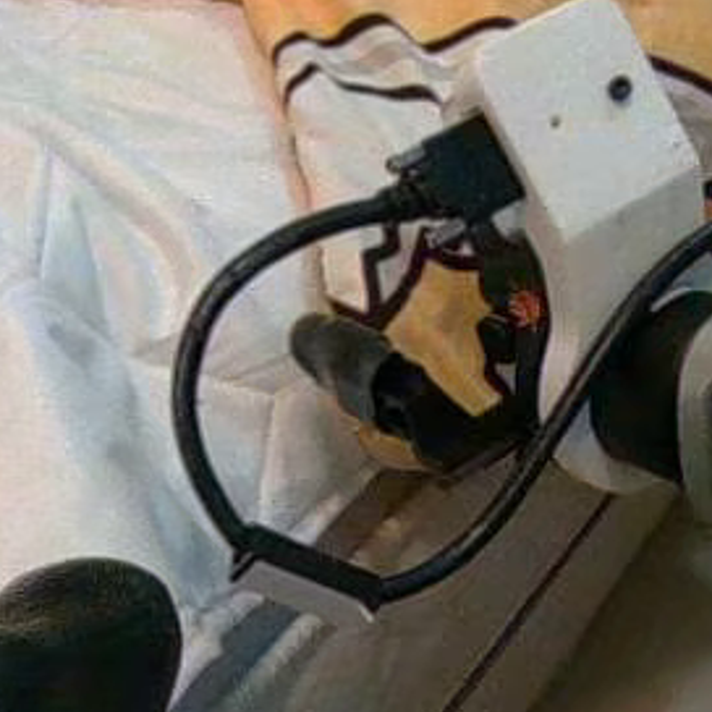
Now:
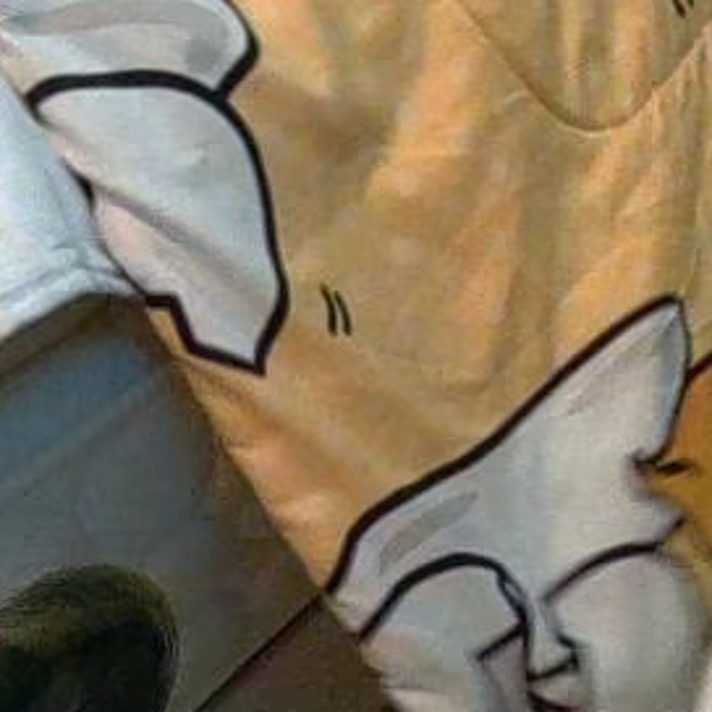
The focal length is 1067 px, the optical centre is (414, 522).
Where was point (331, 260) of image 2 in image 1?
hidden
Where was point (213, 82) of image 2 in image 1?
hidden
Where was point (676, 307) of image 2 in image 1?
out of view
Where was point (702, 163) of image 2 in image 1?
out of view
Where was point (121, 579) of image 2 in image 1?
on the gripper
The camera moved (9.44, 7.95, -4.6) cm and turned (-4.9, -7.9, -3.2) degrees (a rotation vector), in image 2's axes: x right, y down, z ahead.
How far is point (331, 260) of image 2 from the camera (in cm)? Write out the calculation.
Match in image 1: hidden, so can't triangulate
Depth ≈ 40.3 cm
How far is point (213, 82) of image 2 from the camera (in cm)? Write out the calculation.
Match in image 1: hidden, so can't triangulate
Depth ≈ 38.7 cm
